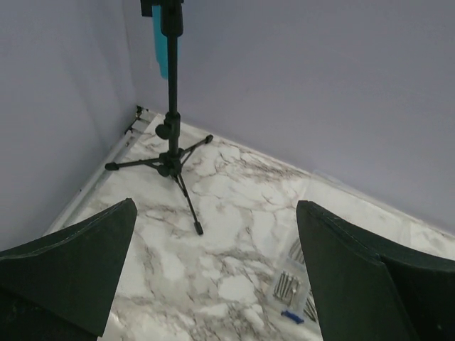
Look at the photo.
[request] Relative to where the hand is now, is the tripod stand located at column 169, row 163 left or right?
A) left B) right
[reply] A
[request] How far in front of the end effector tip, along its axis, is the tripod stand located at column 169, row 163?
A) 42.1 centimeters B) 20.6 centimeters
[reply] B
